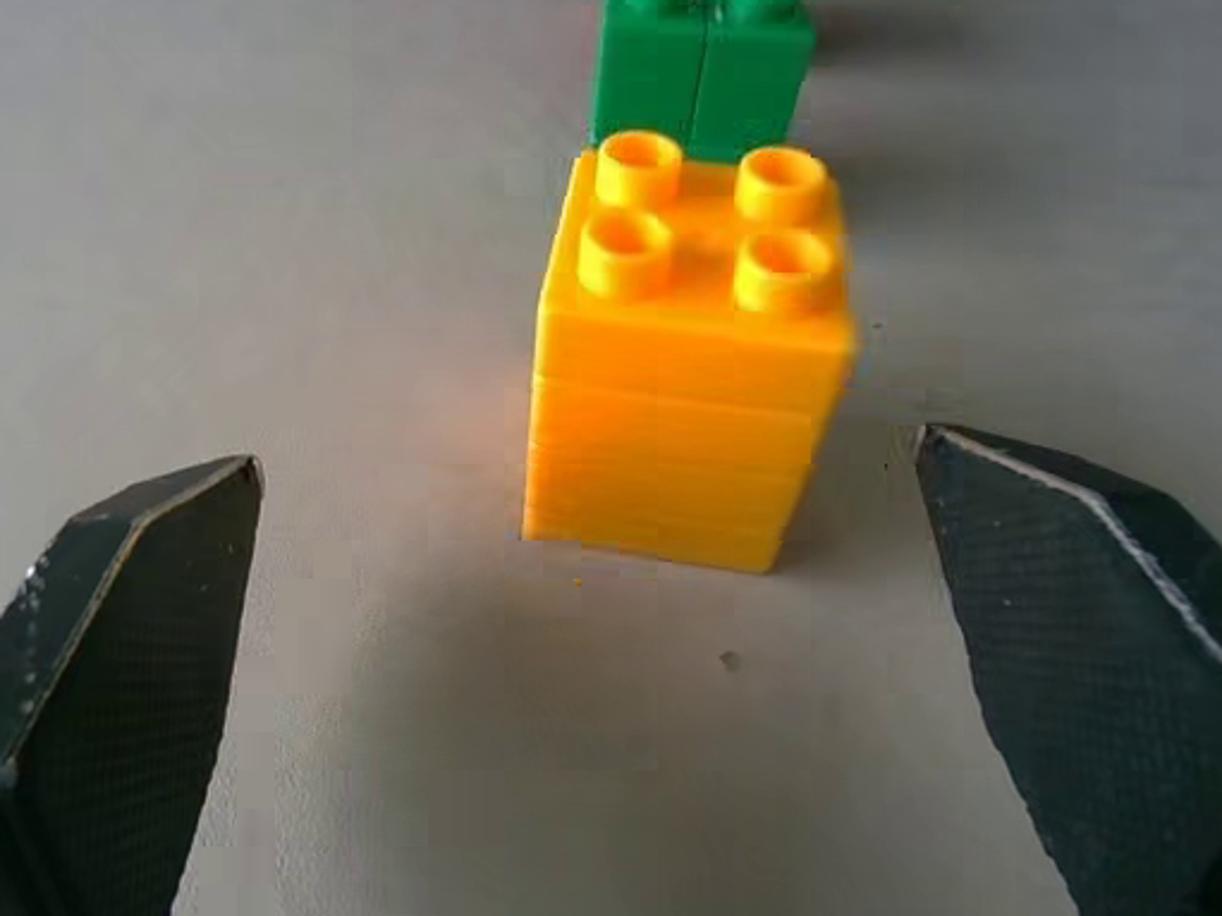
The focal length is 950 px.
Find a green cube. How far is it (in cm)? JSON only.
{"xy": [656, 17], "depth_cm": 14.9}
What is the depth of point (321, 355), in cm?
14.3
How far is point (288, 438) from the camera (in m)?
0.132
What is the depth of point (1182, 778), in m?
0.062
